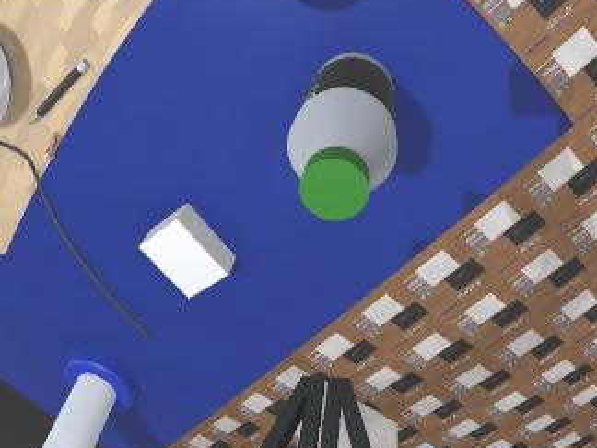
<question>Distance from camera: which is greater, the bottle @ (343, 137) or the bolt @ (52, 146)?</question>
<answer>bolt</answer>
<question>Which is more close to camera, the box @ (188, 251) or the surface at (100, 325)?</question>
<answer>box @ (188, 251)</answer>
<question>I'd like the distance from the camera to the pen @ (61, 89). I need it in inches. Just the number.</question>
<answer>14.3</answer>
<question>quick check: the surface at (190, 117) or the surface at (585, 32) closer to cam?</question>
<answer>surface at (190, 117)</answer>
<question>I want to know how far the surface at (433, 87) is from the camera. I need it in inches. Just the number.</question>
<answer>13.0</answer>
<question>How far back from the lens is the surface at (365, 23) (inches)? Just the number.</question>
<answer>12.4</answer>
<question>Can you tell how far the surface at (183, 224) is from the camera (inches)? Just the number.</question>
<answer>15.4</answer>
